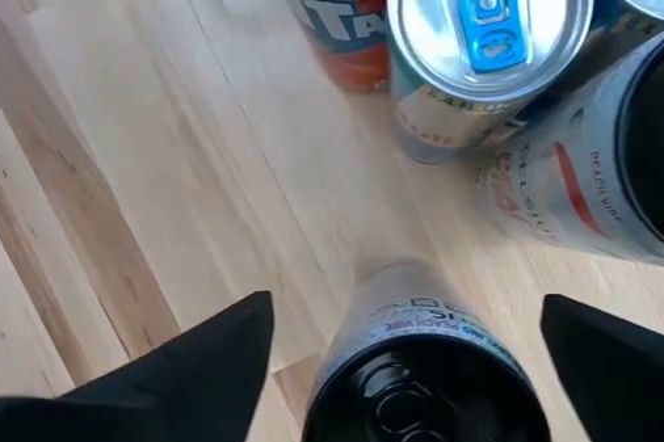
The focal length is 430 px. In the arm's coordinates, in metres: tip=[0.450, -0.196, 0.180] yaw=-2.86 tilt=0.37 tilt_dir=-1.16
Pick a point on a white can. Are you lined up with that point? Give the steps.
White can: pixel (424, 392)
Going straight down, the gripper lands at: (419, 307)
Gap right in the image ≈ 0.000 m
Gap up in the image ≈ -0.017 m
Image right, in the arm's axes = (cos(yaw), sin(yaw)) = (cos(-2.86), sin(-2.86)) = (-0.961, -0.278)
Image up, in the arm's axes = (-sin(yaw), cos(yaw)) = (0.278, -0.961)
Move = gap right × image right + gap up × image up = 0.000 × (-0.961, -0.278) + (-0.017) × (0.278, -0.961) = (-0.005, 0.016) m
Goal = tip + move = (0.450, -0.196) + (-0.005, 0.016) = (0.445, -0.180) m
Length of the move = √((-0.005)² + 0.016²) = 0.017 m
Lined up (within 0.02 m)? 0.017 < 0.02, so yes
